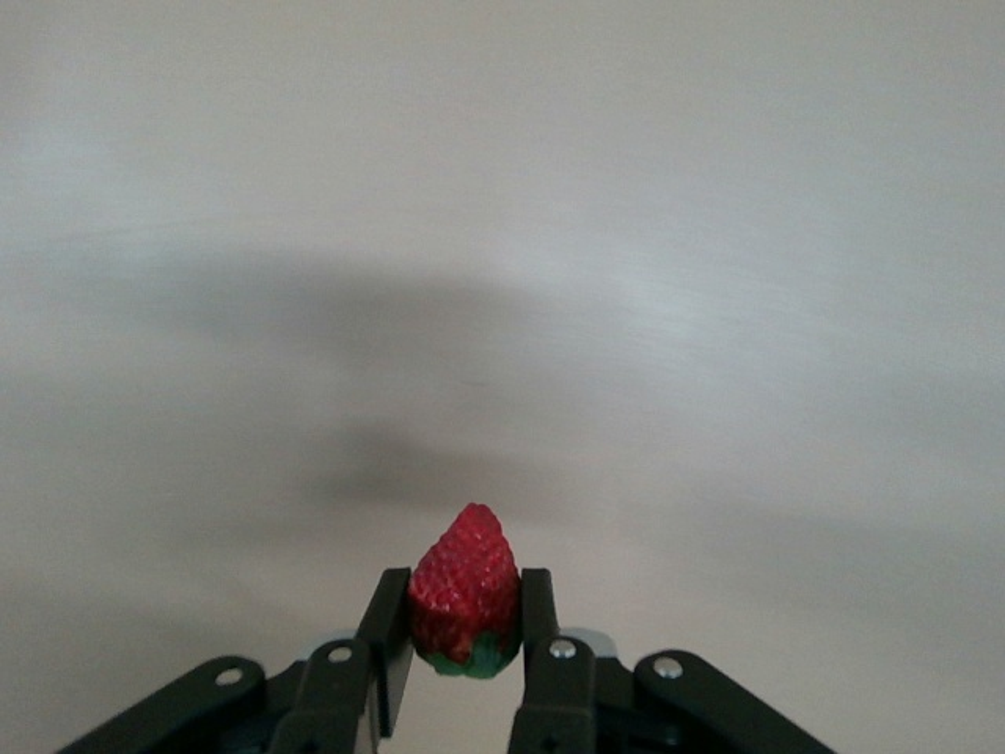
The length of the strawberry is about 4.0 centimetres.
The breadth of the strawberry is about 2.7 centimetres.
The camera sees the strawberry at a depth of 14.4 centimetres.
